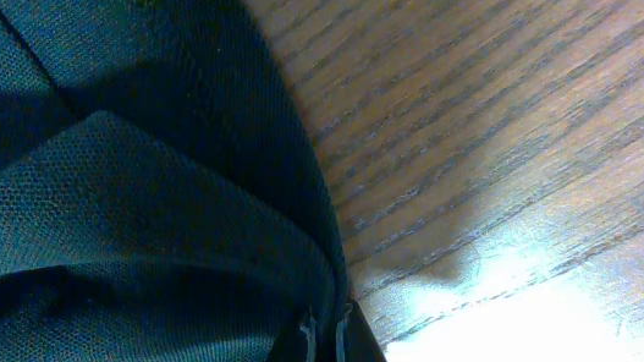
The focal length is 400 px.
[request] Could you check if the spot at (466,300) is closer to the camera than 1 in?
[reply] No
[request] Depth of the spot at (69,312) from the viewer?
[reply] 98 mm
